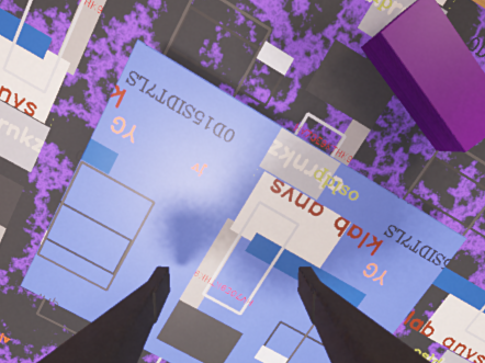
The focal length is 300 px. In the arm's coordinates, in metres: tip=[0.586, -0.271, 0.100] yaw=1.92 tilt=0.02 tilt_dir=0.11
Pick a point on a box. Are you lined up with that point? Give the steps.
Box: pixel (228, 233)
Spot straight below the gripper: (234, 258)
Error right in the image: about -0.003 m
Error up in the image: about 0.017 m
Image right, in the arm's axes = (cos(yaw), sin(yaw)) = (cos(1.92), sin(1.92)) = (-0.342, 0.940)
Image up, in the arm's axes = (-sin(yaw), cos(yaw)) = (-0.940, -0.342)
Move = error right * image right + error up * image up = -0.003 * (-0.342, 0.940) + 0.017 * (-0.940, -0.342) = (-0.015, -0.009) m
New position = tip + move = (0.586, -0.271) + (-0.015, -0.009) = (0.571, -0.280) m
Length of the move = sqrt((-0.015)^2 + (-0.009)^2) = 0.017 m
Lined up (within 0.02 m)? 0.017 < 0.02, so yes
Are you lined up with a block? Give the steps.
Block: pixel (437, 77)
Spot straight below the gripper: (234, 258)
Error right in the image: about 0.126 m
Error up in the image: about 0.114 m
Image right, in the arm's axes = (cos(yaw), sin(yaw)) = (cos(1.92), sin(1.92)) = (-0.342, 0.940)
Image up, in the arm's axes = (-sin(yaw), cos(yaw)) = (-0.940, -0.342)
Move = error right * image right + error up * image up = 0.126 * (-0.342, 0.940) + 0.114 * (-0.940, -0.342) = (-0.150, 0.079) m
New position = tip + move = (0.586, -0.271) + (-0.150, 0.079) = (0.436, -0.192) m
Length of the move = sqrt((-0.150)^2 + 0.079^2) = 0.170 m
Lined up (within 0.02 m)? 0.170 >= 0.02, so no
